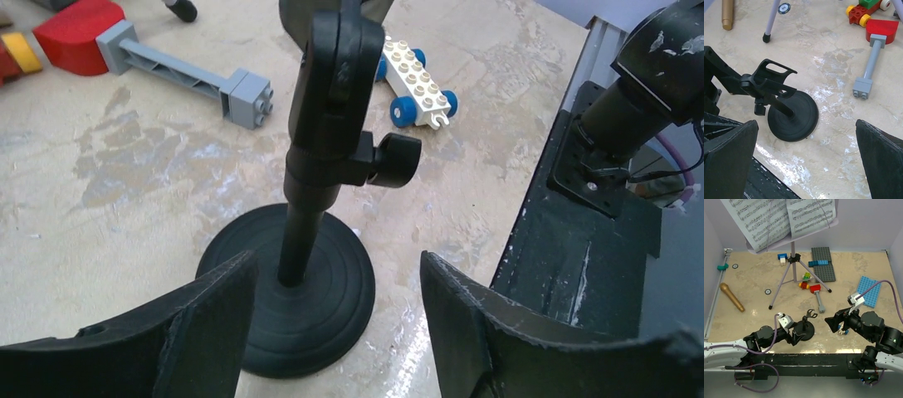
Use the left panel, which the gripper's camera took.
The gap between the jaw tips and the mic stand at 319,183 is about 1.6 inches.
